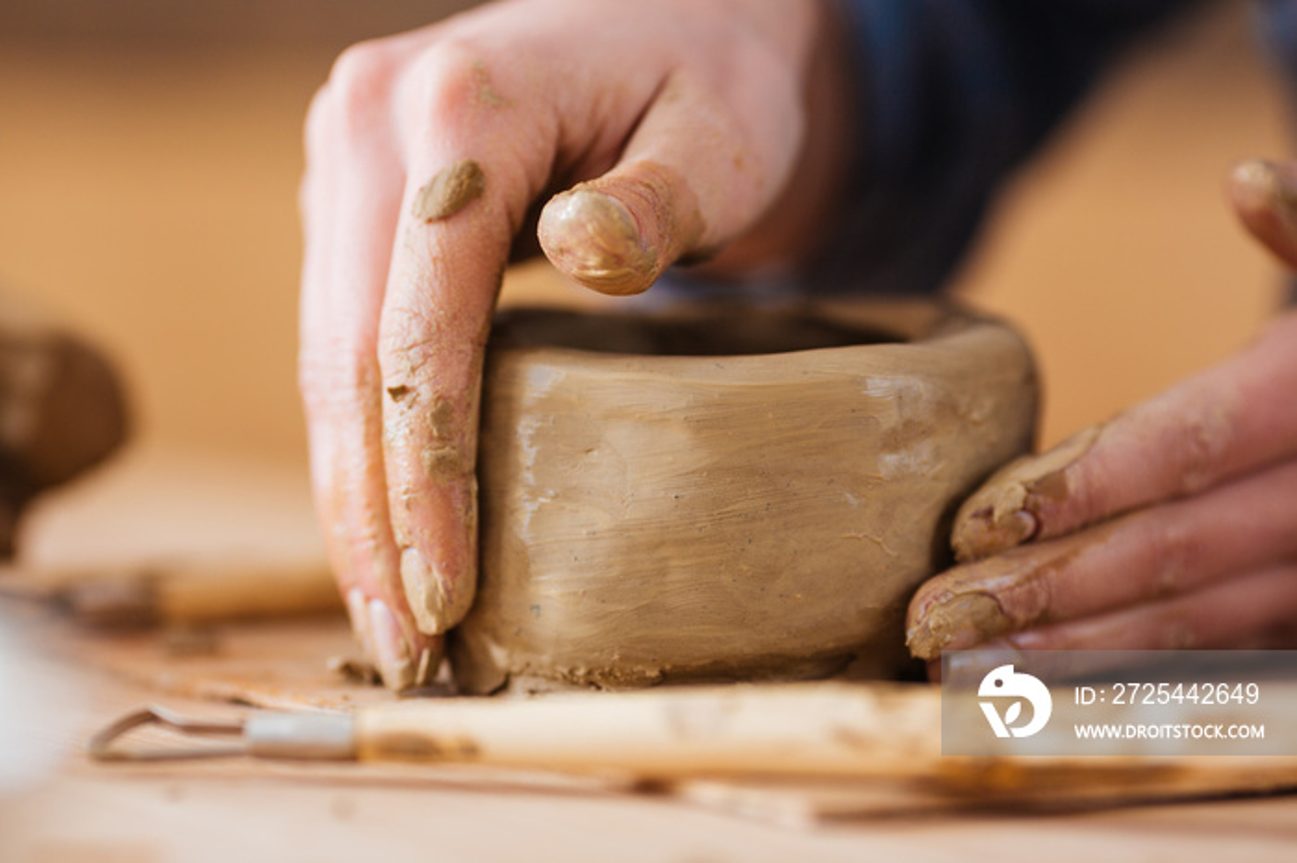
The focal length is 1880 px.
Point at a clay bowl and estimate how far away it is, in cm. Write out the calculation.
Location: (729, 486)
Opposite edges: (484, 563), (1034, 391)
Apparent size = sqrt((1034 - 484)^2 + (563 - 391)^2) = 576 px
Actual size: about 9.8 cm
Distance from the camera = focal length * actual size / apparent size = 1880 * 9.8 / 576 = 32.0 cm
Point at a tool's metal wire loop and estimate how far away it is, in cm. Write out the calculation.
Location: (163, 752)
Opposite edges: (91, 739), (241, 734)
Apparent size = sqrt((241 - 91)^2 + (739 - 734)^2) = 150 px
Actual size: about 2.4 cm
Distance from the camera = focal length * actual size / apparent size = 1880 * 2.4 / 150 = 30.1 cm
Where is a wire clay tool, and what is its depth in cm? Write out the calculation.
Location: (586, 736)
Opposite edges: (97, 736), (934, 728)
Apparent size = sqrt((934 - 97)^2 + (736 - 728)^2) = 837 px
Actual size: about 12.6 cm
Distance from the camera = focal length * actual size / apparent size = 1880 * 12.6 / 837 = 28.3 cm
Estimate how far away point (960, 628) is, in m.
0.318
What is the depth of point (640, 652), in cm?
32.0
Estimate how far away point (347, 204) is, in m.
0.349
